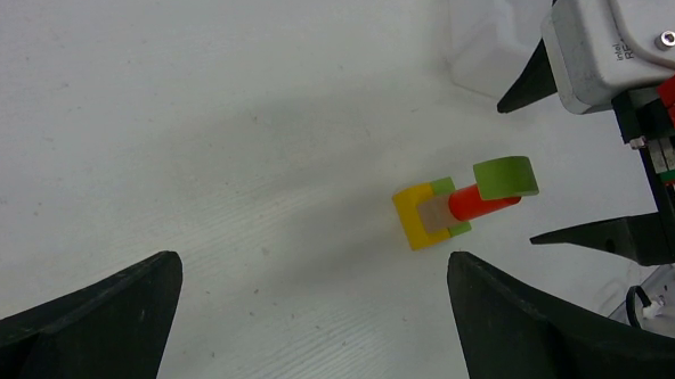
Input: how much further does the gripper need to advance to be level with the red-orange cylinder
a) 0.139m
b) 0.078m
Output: a
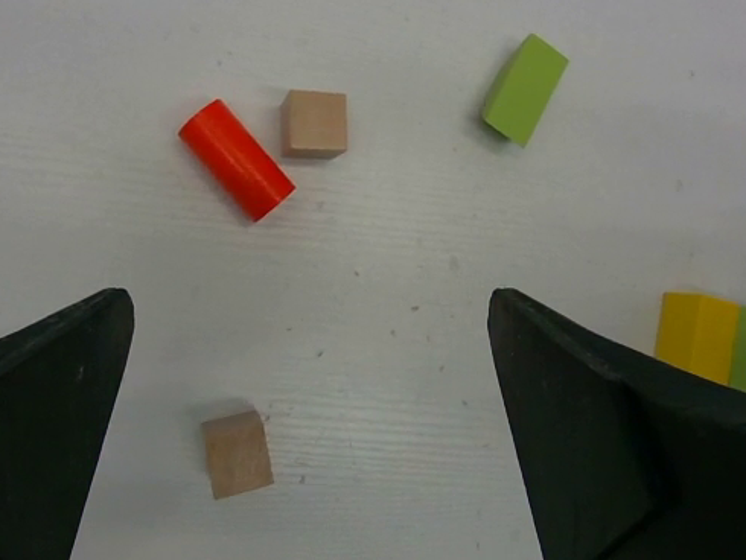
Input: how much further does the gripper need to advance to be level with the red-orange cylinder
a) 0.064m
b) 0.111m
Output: b
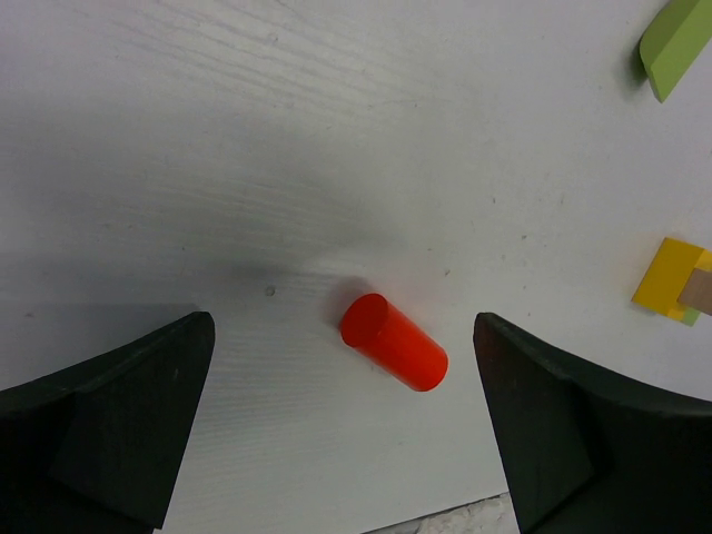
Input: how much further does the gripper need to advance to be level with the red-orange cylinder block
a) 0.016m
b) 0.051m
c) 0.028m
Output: a
